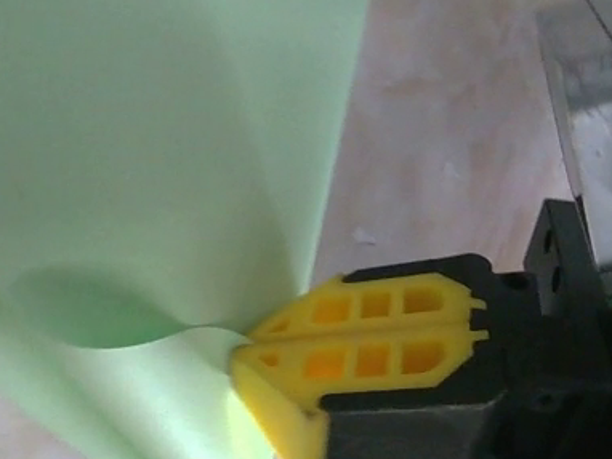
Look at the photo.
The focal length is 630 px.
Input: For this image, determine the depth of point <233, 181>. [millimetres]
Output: Somewhere near 151 millimetres.
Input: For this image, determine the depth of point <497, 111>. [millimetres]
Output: Somewhere near 249 millimetres.
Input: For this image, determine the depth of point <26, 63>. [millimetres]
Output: Somewhere near 107 millimetres.
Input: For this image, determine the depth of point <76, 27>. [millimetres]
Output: Somewhere near 113 millimetres.
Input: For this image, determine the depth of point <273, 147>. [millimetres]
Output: Somewhere near 159 millimetres.
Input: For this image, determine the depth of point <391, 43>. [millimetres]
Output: Somewhere near 185 millimetres.
